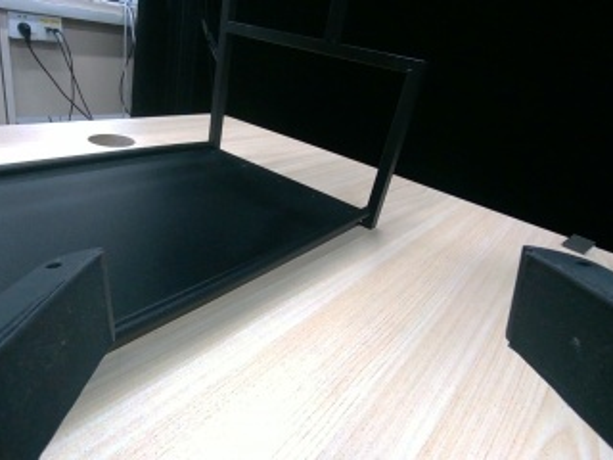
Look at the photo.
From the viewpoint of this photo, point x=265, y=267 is 0.267 m away.
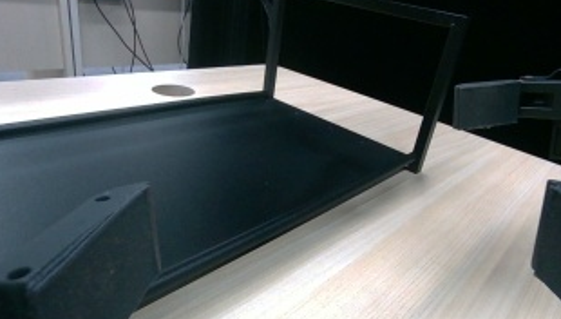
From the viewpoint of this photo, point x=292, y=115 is 0.440 m away.
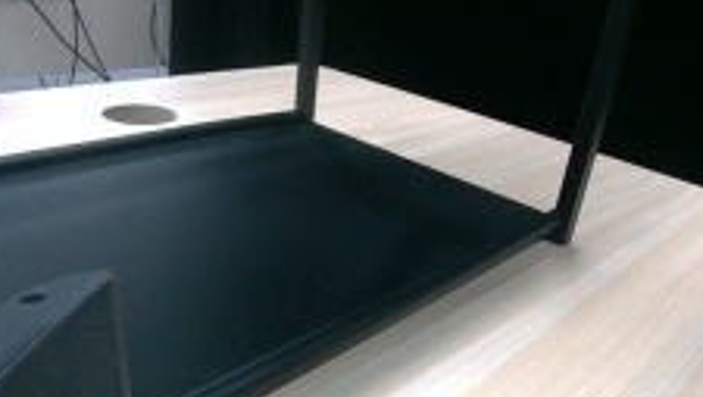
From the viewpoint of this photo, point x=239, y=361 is 0.230 m away.
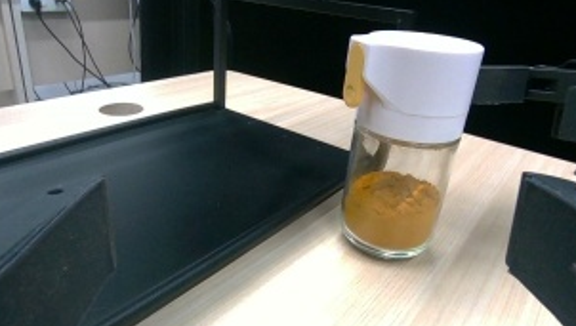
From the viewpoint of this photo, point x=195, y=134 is 0.402 m away.
